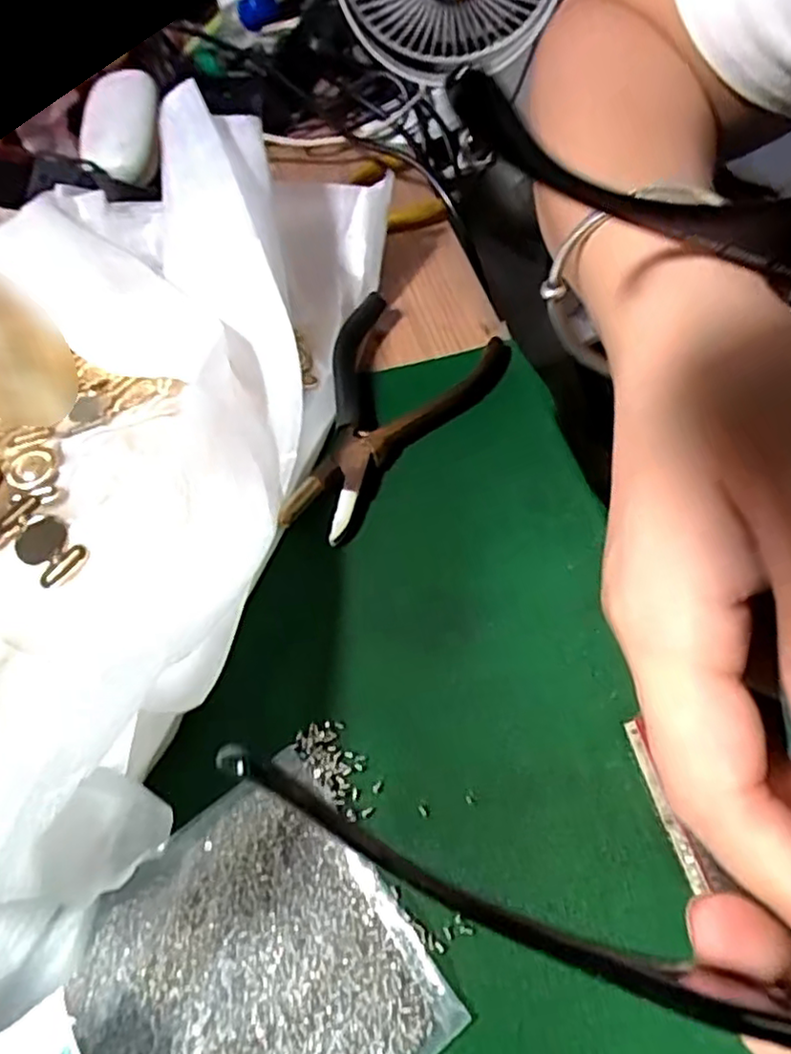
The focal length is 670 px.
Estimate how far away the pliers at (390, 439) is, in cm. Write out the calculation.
Opposite edges: (511, 350), (328, 540)
Real size across the view ≈ 12.3 cm
Size in the image = √((511 - 328)² + (540 - 350)²) = 264 px
Distance from the camera = focal length × real size / size in the image = 670 × 12.3 / 264 = 31.2 cm
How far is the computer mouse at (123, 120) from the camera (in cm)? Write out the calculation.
Opposite edges: (122, 69), (122, 182)
Real size across the view ≈ 7.9 cm
Size in the image = 182 - 69 = 113 px
Distance from the camera = focal length × real size / size in the image = 670 × 7.9 / 113 = 46.8 cm
